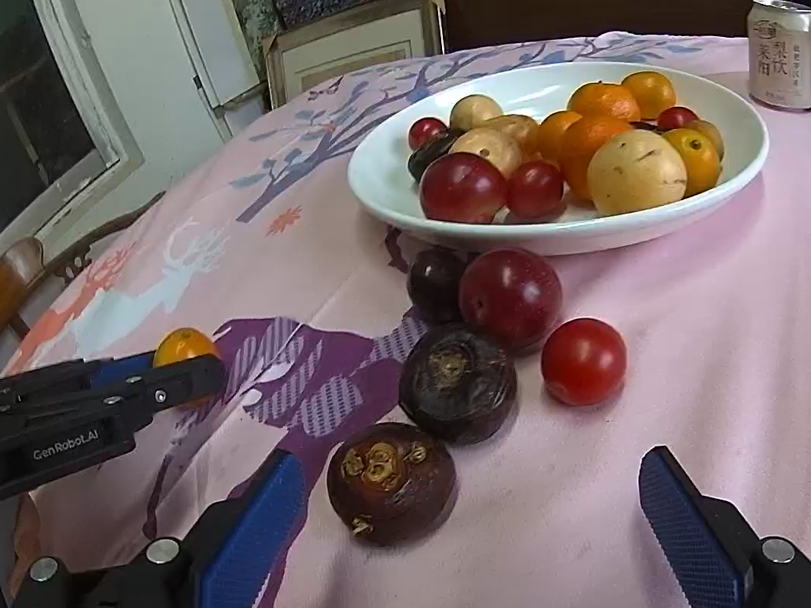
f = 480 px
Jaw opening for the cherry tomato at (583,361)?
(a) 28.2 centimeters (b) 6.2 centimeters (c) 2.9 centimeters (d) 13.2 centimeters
c
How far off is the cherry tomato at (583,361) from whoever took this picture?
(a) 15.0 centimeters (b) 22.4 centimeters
a
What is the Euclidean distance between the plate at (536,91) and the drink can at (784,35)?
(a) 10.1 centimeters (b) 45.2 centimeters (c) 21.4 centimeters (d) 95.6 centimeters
c
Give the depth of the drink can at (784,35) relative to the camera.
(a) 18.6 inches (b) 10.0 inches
b
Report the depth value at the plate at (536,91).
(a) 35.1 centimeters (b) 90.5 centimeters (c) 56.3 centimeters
a
